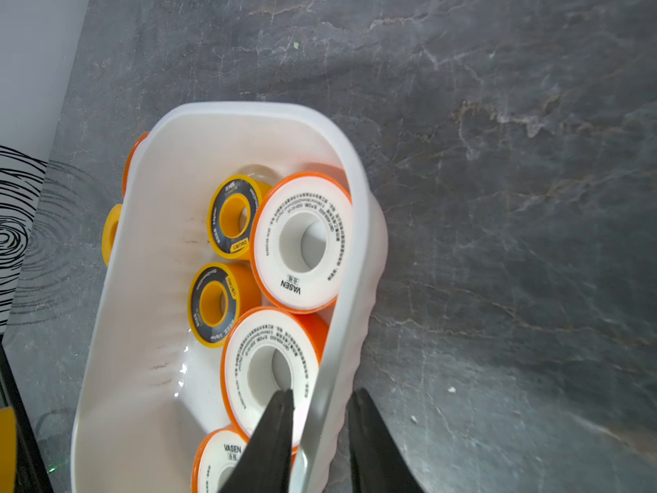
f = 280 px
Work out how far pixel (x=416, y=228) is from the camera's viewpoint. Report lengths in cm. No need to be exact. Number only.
15
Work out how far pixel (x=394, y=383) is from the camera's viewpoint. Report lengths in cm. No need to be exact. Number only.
15
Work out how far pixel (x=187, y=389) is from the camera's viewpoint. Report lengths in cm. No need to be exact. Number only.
22
